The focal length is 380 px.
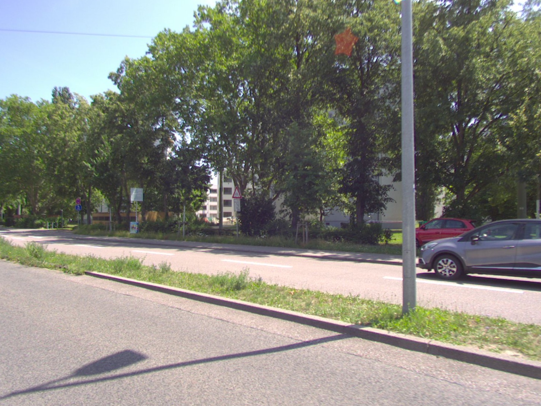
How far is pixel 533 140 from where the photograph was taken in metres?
13.8

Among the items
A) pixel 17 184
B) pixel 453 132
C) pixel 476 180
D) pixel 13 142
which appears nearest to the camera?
pixel 476 180

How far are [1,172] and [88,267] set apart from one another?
189 ft

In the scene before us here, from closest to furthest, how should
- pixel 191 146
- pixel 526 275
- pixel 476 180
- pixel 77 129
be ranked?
1. pixel 526 275
2. pixel 476 180
3. pixel 191 146
4. pixel 77 129

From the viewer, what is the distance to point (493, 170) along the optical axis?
1755 centimetres

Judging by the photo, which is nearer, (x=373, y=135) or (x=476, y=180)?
(x=476, y=180)

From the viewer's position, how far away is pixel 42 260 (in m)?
10.8

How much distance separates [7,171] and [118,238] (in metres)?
37.8

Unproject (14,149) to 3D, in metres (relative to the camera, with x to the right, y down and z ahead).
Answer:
(-39.16, -7.93, 56.90)

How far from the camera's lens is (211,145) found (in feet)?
89.0

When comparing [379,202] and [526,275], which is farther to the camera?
[379,202]

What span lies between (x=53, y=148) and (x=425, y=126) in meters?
39.8

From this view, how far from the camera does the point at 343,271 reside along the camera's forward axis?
1027 centimetres

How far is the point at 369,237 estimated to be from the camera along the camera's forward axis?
21316 mm

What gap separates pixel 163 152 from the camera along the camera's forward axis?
1361 inches

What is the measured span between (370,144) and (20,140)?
5094 centimetres

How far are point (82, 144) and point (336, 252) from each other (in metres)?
34.5

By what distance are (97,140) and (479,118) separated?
31.7 meters

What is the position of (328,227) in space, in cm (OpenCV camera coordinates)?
(362, 153, 2350)

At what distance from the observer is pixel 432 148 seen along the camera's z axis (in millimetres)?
19561

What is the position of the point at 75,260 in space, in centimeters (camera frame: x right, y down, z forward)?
(-566, 164, 1077)

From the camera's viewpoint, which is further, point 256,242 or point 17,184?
point 17,184

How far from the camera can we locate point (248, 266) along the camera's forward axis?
431 inches
